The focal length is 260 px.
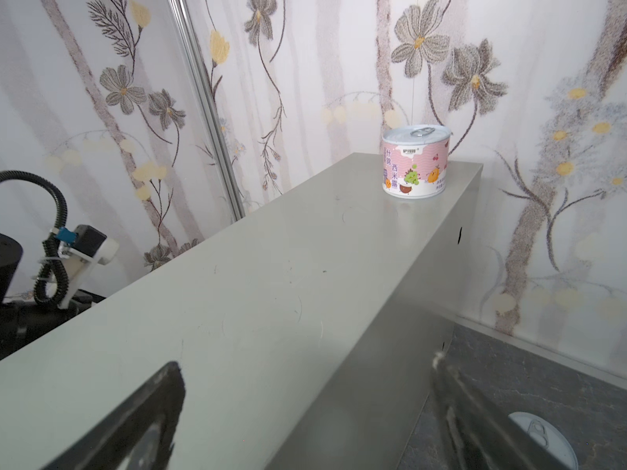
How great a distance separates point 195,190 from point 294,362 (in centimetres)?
79.3

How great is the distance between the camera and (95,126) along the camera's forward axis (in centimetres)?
60.3

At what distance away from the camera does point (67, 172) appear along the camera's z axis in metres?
0.585

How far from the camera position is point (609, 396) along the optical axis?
1.459 ft

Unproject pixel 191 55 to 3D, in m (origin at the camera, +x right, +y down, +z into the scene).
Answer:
(-0.340, -0.470, 0.713)

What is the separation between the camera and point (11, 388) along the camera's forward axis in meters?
0.178

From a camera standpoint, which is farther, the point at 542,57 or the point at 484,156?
the point at 484,156

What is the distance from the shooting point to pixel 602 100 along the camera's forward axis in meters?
0.356

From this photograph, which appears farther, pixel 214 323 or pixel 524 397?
pixel 524 397

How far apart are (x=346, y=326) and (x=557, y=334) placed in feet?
1.856

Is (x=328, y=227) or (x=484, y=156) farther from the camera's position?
(x=484, y=156)

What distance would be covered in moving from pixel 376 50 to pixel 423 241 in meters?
0.398

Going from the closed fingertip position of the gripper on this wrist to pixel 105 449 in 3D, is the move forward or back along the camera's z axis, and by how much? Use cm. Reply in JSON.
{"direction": "back", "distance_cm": 3.4}

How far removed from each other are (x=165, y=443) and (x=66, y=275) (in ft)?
1.068

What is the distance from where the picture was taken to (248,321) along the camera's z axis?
0.655 feet

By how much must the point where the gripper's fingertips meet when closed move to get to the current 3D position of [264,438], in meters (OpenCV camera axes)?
(-0.021, 0.049, 0.041)

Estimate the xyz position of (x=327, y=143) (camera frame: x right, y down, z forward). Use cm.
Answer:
(3.3, -20.9, 63.9)

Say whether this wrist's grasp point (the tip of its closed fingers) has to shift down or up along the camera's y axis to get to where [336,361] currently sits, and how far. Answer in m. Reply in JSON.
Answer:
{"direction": "down", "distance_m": 0.025}

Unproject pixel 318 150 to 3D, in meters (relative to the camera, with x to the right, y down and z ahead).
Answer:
(0.013, -0.199, 0.661)

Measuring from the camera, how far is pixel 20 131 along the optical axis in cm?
51.2

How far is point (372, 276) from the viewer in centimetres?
22.2

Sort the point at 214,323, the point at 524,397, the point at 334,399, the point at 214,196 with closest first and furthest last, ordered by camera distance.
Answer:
the point at 334,399 → the point at 214,323 → the point at 524,397 → the point at 214,196

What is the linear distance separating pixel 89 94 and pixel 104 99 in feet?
0.094

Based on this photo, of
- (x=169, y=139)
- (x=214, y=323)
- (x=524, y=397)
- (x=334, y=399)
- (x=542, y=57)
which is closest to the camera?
(x=334, y=399)

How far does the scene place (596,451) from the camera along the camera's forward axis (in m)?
0.394

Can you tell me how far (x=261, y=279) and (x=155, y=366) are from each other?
9.6cm

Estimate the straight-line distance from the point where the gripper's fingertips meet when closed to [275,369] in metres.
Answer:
0.079
